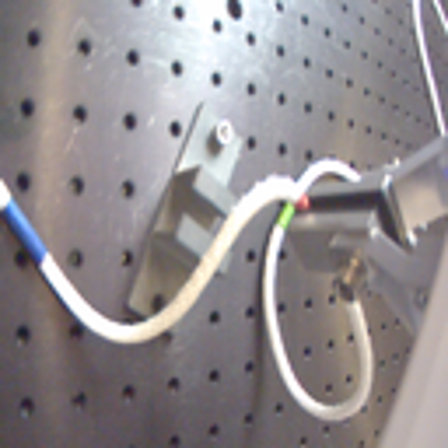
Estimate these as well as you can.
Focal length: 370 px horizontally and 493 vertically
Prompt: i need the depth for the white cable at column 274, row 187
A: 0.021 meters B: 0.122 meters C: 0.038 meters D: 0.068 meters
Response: B: 0.122 meters

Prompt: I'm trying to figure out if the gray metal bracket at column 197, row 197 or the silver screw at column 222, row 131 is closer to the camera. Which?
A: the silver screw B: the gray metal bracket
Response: B: the gray metal bracket

